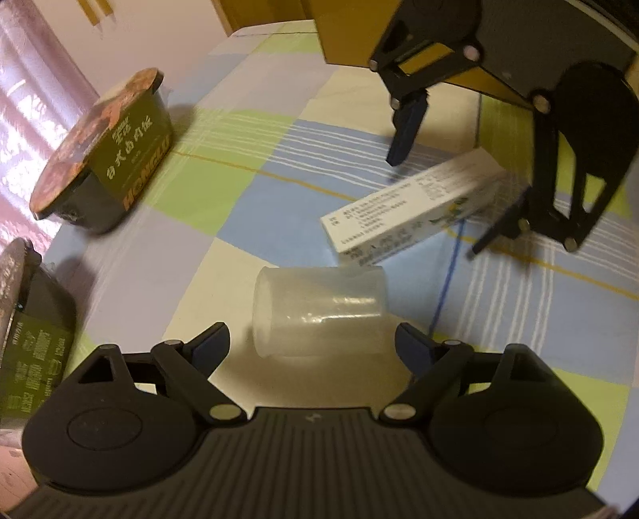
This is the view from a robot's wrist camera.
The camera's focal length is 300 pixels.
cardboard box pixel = (347, 36)
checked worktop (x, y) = (255, 208)
